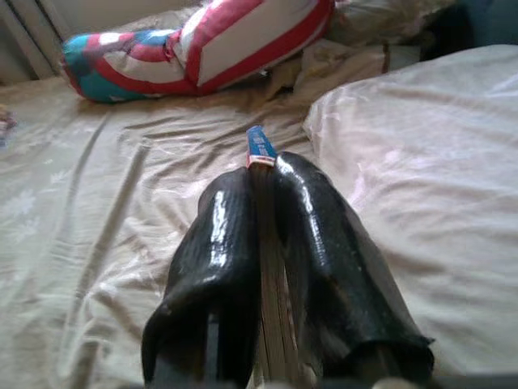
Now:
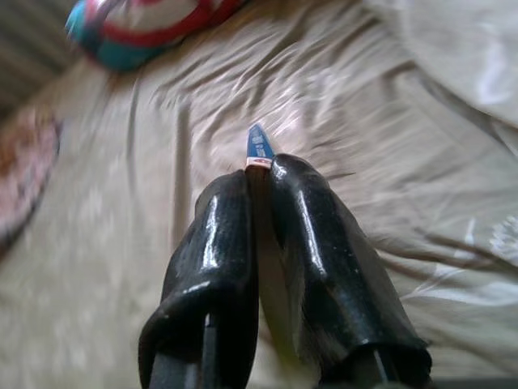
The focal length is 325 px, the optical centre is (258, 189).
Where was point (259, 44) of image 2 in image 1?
[222, 124]
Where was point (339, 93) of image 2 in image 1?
hidden
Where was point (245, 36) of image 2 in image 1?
[214, 113]
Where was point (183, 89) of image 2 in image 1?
[148, 135]
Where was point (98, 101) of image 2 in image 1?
[62, 117]
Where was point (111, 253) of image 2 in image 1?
[24, 251]
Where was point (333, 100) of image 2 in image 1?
hidden
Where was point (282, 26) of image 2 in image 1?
[243, 117]
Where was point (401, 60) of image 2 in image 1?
hidden
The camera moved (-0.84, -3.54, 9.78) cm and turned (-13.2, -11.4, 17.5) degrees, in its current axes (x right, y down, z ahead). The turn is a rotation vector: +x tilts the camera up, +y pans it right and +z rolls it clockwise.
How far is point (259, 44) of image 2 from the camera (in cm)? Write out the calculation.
Match in image 1: (222, 124)
Lens distortion: small
Corrected for the turn = (222, 124) rotated by (13.2, 11.4, -17.5) degrees = (255, 48)
Shift in x = 255 - 259 = -4 px, too small to triangulate
Depth: about 60.0 cm
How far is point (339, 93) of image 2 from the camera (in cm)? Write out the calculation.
Match in image 1: hidden, so can't triangulate
Depth: about 42.5 cm
